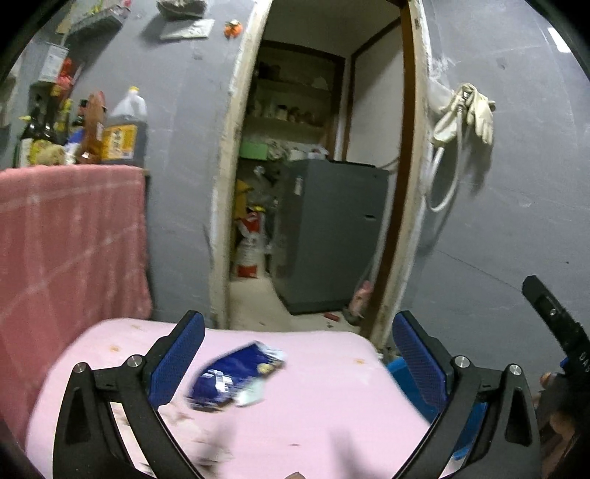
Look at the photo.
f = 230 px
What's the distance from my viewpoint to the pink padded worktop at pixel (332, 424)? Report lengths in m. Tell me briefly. Estimated at 0.183 m.
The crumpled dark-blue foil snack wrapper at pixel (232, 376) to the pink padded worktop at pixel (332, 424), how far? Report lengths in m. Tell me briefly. Best guess: 0.119 m.
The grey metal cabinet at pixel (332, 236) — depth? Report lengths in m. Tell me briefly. It's roughly 1.159 m from the lens.
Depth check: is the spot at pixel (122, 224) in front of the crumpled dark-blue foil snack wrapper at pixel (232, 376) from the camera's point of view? nope
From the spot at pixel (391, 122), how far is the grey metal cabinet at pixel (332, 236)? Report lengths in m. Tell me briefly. It comes to 0.819 m.
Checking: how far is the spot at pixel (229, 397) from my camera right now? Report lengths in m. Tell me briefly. Estimated at 0.192 m.
